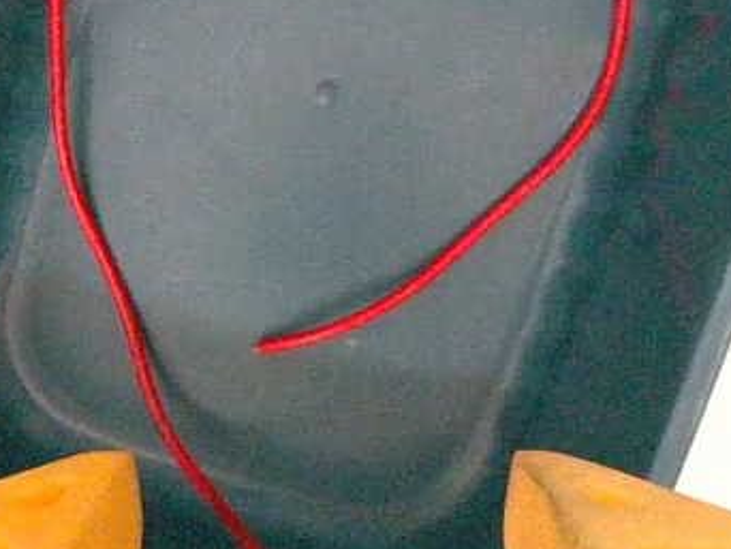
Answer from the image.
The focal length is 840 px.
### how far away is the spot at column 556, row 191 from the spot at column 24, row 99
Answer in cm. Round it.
About 13 cm

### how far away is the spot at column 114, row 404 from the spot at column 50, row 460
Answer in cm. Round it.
About 2 cm

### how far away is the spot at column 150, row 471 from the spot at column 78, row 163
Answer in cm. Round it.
About 8 cm

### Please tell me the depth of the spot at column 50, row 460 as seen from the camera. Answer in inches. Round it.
About 8 in

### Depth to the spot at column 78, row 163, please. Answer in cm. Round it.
About 20 cm

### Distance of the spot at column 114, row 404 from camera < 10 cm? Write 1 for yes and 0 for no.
0

